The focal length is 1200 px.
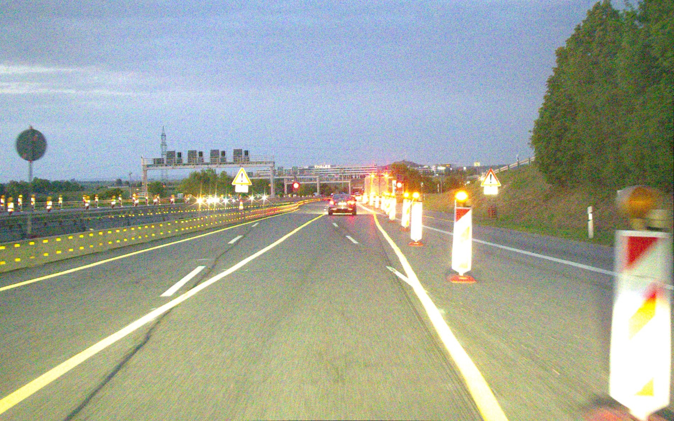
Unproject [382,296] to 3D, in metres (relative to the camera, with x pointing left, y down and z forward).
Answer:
(-0.69, 1.29, 17.22)

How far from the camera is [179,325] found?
13.4m

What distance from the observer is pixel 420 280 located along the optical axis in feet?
66.3

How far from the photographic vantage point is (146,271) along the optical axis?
2226 centimetres

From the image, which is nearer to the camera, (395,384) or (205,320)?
(395,384)

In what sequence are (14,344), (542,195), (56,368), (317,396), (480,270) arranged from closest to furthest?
1. (317,396)
2. (56,368)
3. (14,344)
4. (480,270)
5. (542,195)

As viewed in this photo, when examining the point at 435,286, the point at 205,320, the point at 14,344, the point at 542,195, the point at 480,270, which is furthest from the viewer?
the point at 542,195

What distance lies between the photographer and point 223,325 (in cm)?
1356

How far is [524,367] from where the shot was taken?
10.5 meters

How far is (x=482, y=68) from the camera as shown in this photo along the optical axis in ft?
66.6

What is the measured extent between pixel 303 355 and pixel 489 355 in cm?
172

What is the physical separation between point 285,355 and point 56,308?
5436 millimetres

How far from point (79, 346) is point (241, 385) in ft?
9.28

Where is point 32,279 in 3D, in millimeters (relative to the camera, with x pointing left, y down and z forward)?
(5097, 1220, 20263)

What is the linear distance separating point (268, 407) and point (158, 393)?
1.04 meters

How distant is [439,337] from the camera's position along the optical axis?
1250 centimetres

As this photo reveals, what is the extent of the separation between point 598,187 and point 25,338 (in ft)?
163

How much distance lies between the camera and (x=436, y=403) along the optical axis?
340 inches

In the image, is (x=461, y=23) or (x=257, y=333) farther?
(x=461, y=23)

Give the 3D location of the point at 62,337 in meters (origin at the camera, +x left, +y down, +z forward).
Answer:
(2.80, 1.34, 12.35)

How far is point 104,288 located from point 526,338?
26.7 feet

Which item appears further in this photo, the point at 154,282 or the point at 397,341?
the point at 154,282

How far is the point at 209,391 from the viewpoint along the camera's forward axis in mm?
9119
